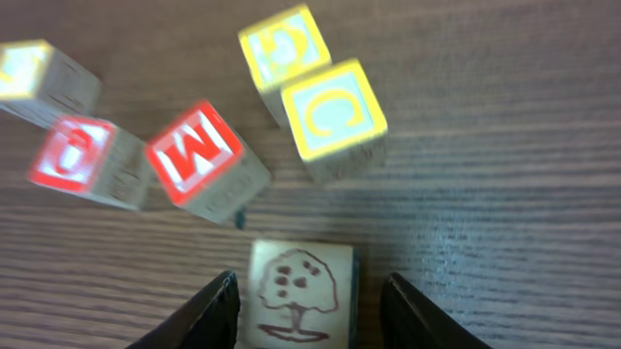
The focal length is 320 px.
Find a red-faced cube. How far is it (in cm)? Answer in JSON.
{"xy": [212, 174], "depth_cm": 10.5}
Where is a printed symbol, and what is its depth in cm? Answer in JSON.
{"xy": [298, 284], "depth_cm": 8.8}
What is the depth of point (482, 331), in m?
0.10
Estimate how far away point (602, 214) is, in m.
0.10
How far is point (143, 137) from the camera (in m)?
0.15
